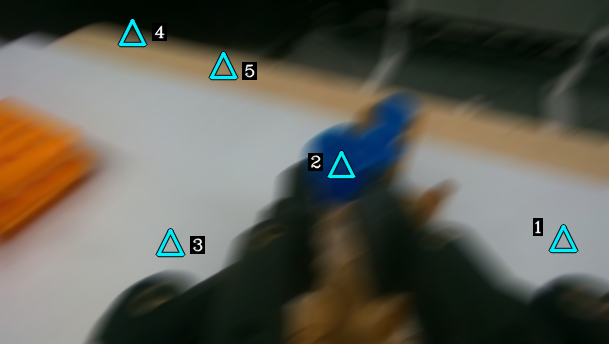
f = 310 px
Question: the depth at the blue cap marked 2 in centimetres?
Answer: 7.7

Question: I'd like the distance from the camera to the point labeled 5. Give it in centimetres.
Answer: 44.7

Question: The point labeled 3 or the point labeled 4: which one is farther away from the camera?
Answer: point labeled 4

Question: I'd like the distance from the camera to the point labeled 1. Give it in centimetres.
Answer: 23.0

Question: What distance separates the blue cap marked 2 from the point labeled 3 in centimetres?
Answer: 19.8

